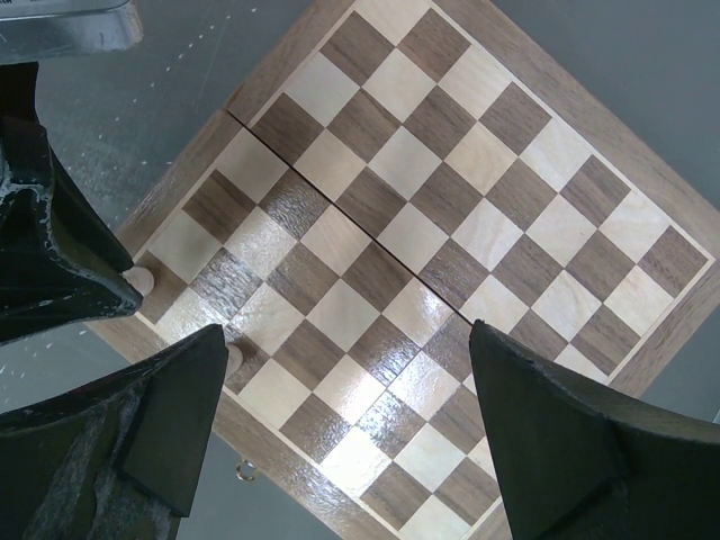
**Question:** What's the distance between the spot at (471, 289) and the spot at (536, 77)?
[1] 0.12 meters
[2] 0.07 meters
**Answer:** [1]

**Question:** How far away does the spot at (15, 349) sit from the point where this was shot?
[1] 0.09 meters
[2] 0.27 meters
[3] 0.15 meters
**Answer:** [2]

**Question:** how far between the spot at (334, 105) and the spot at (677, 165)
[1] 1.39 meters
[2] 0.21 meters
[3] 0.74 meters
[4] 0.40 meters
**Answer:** [2]

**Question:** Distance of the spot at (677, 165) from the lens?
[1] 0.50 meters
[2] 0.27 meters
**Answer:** [2]

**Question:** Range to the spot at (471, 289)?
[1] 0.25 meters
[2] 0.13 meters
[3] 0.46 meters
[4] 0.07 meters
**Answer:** [1]

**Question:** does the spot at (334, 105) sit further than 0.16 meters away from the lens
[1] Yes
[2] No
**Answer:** [1]

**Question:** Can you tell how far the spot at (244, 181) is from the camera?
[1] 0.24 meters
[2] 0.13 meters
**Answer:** [1]

